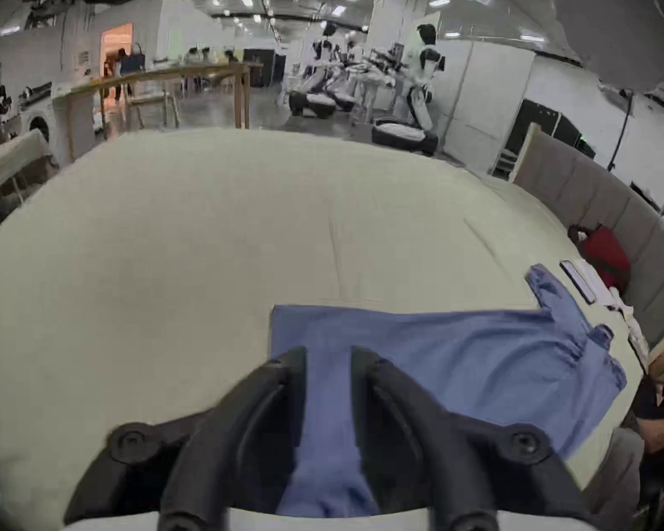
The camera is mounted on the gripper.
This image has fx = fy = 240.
closer one (pixel (180, 184), pixel (451, 292)) ... pixel (451, 292)
pixel (526, 270) z-depth (centimeters) ... 42.5
distance between pixel (210, 80) and pixel (396, 130) (centimeters) ... 562.4
nearest pick (pixel (396, 130), pixel (281, 300)) ... pixel (281, 300)
closer to camera (pixel (167, 177) vs pixel (210, 80)) ... pixel (167, 177)
3D dist pixel (180, 184) to pixel (451, 292) (centimeters) ... 54.9
